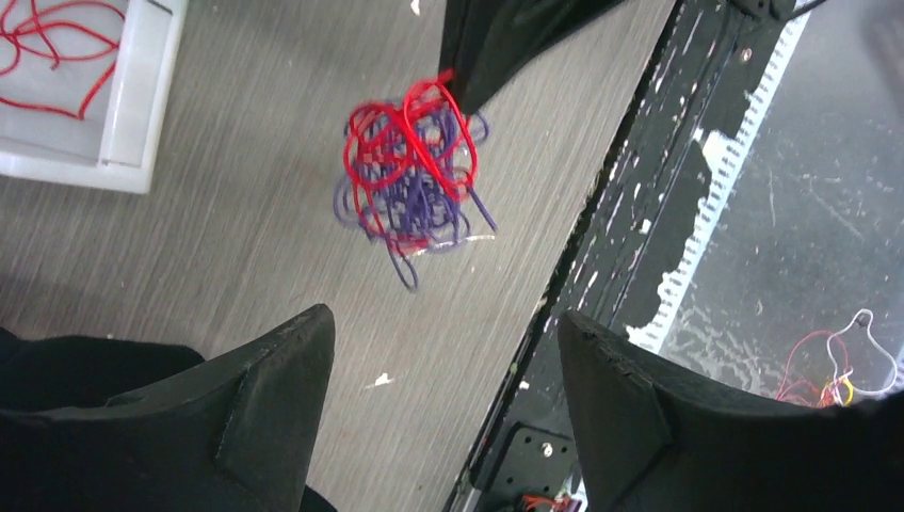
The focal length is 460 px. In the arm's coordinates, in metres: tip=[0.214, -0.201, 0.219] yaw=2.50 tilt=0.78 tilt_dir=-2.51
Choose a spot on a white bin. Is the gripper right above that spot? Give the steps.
White bin: at (114, 132)
Going straight down, the gripper lands at: (373, 246)
Offset right in the picture ≈ -0.145 m
Offset up in the picture ≈ 0.072 m
Picture right, in the arm's axes = (cos(yaw), sin(yaw)) = (cos(2.50), sin(2.50)) = (-0.801, 0.598)
Picture up, in the arm's axes = (-sin(yaw), cos(yaw)) = (-0.598, -0.801)
Move = offset right × picture right + offset up × picture up = -0.145 × (-0.801, 0.598) + 0.072 × (-0.598, -0.801) = (0.073, -0.144) m
Goal = tip + move = (0.214, -0.201) + (0.073, -0.144) = (0.287, -0.345) m
Length of the move = √(0.073² + (-0.144)²) = 0.161 m
Lined up (within 0.02 m)? 0.161 ≥ 0.02, so no
